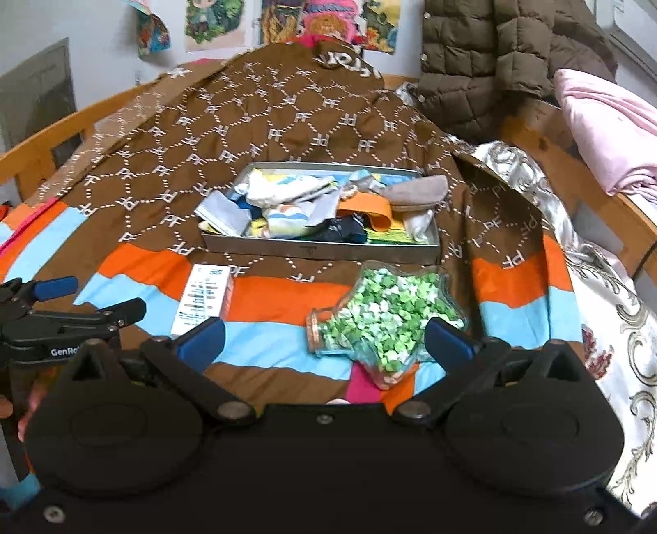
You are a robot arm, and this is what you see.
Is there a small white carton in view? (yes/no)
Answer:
Yes.
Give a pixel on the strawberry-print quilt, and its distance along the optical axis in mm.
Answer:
Strawberry-print quilt not visible.
